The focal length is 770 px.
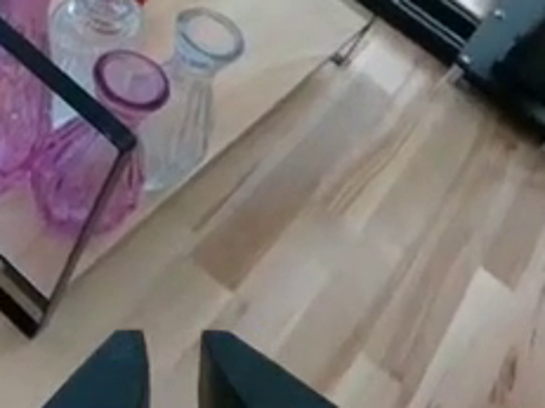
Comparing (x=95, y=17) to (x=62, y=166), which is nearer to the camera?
(x=62, y=166)

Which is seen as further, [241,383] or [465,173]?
[465,173]

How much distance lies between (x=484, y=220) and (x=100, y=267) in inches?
13.23

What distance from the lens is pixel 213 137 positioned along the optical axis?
0.511m

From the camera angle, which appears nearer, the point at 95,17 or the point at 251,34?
the point at 95,17

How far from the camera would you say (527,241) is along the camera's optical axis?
2.196 ft

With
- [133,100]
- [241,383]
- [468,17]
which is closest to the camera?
[241,383]

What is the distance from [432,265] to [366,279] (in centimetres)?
6.5

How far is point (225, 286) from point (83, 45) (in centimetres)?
18.3

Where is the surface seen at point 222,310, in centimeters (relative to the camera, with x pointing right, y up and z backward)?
(-3.3, -6.8, -49.1)

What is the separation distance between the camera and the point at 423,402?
0.524 metres

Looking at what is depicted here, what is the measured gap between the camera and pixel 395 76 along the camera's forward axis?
728mm

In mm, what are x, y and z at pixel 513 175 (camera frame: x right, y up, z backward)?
(201, 24, -717)

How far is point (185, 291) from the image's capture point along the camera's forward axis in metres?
0.486

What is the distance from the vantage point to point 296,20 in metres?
0.629

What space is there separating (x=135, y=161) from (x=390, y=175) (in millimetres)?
299

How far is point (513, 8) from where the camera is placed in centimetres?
81.4

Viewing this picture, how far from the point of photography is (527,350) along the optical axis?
1.951 ft

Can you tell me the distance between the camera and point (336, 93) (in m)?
0.677

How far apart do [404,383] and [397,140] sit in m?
0.226

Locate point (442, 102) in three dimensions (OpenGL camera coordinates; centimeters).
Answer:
(14.6, 9.0, -73.5)

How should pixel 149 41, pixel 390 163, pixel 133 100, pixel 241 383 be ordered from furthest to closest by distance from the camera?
pixel 390 163 > pixel 149 41 > pixel 133 100 > pixel 241 383

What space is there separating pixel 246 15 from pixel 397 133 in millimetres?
168
